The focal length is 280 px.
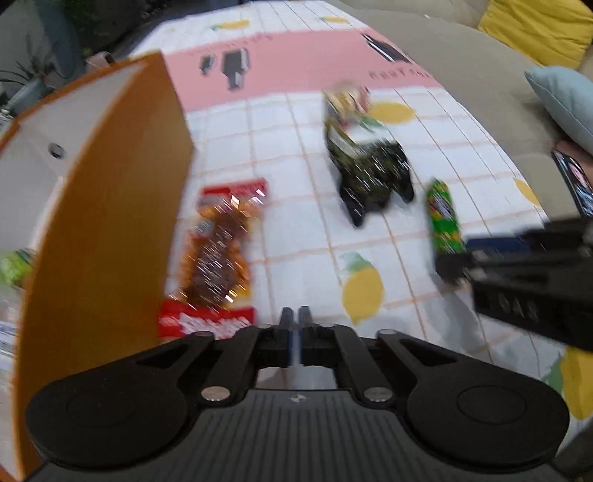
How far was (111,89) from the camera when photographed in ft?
0.565

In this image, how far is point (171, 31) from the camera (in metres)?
0.531

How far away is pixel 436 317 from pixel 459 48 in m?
0.618

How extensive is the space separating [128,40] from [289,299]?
11.072 feet

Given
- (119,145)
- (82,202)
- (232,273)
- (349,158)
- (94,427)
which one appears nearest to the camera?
(94,427)

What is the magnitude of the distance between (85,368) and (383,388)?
0.119m

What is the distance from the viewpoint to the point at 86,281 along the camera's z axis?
0.097 m

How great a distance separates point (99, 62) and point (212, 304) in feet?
6.587

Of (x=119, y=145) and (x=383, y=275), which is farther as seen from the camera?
(x=383, y=275)

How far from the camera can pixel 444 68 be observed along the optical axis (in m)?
0.357

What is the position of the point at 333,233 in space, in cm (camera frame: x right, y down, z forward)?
(2.6, -1.1, 20.1)

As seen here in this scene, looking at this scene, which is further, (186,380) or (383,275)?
(383,275)

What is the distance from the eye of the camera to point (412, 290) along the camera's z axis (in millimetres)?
178

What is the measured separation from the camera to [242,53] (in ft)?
1.228

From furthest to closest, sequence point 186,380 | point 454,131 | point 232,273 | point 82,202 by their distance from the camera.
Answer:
point 454,131 → point 232,273 → point 82,202 → point 186,380

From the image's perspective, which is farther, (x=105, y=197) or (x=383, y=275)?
(x=383, y=275)

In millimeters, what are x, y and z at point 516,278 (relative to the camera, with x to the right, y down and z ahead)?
(85, 12, 82)

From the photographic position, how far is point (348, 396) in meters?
0.061

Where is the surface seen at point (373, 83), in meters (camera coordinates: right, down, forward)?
(0.099, -0.216, 0.309)

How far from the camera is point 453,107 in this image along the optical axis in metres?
0.284

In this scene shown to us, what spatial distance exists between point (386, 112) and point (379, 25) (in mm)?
430

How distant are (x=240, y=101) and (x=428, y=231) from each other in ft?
0.836

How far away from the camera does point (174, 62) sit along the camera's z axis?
15.22 inches
